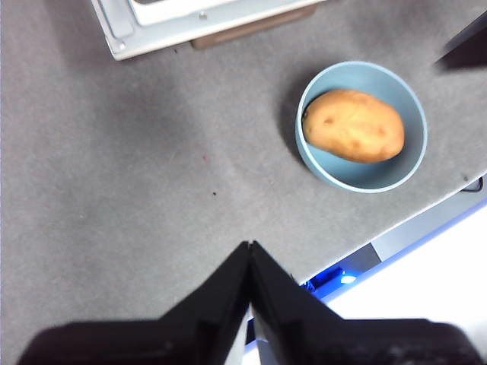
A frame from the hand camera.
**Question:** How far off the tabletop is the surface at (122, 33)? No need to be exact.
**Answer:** Its height is 5 cm.

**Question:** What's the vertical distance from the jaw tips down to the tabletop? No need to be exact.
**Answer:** The drop is 20 cm.

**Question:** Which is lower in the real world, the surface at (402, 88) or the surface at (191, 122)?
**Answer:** It's the surface at (191, 122).

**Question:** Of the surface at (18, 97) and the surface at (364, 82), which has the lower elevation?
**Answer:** It's the surface at (18, 97).

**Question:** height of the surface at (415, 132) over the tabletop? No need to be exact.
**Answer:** Its height is 5 cm.

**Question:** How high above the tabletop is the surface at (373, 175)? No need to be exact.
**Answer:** It's 3 cm up.

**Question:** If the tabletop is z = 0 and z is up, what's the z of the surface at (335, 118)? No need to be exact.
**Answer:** It's 5 cm up.

